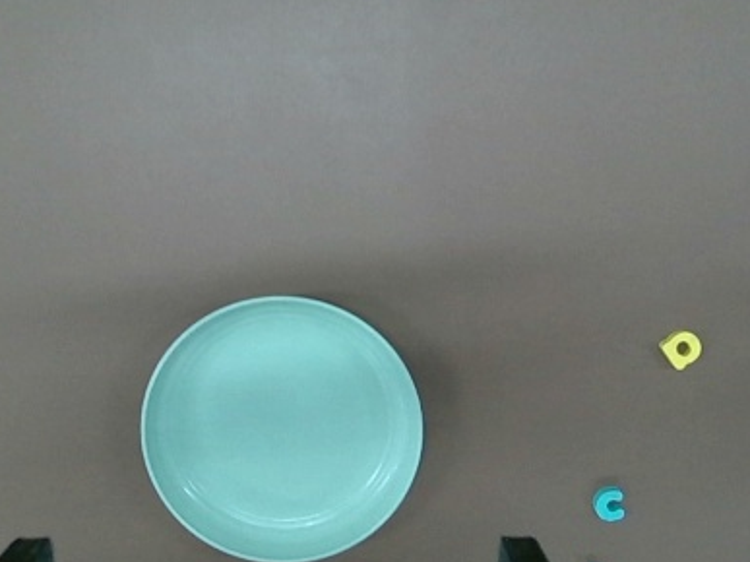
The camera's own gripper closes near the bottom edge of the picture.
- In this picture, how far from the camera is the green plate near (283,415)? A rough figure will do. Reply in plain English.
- In camera coordinates, the green plate near (283,415) has a depth of 21 inches.
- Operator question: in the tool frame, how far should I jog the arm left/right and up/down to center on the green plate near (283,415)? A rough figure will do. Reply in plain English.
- To center the green plate near (283,415) on the tool axis, the gripper moves 1 inch left and 3 inches down.
